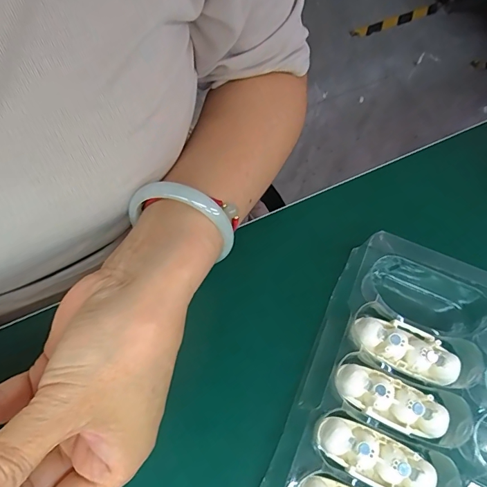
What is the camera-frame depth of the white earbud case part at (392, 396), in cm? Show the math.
Edge pixels: (335, 375), (448, 428)
Actual size parallel to the image plane ≈ 6.9 cm
Size in the image = √((448 - 335)² + (428 - 375)²) = 125 px
Focal length ≈ 400 px
Distance = focal length · actual size / size in the image = 400 · 6.9 / 125 = 22.1 cm
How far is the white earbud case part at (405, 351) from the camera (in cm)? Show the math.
Edge pixels: (351, 324), (460, 373)
Actual size parallel to the image plane ≈ 6.9 cm
Size in the image = √((460 - 351)² + (373 - 324)²) = 120 px
Distance = focal length · actual size / size in the image = 400 · 6.9 / 120 = 23.0 cm
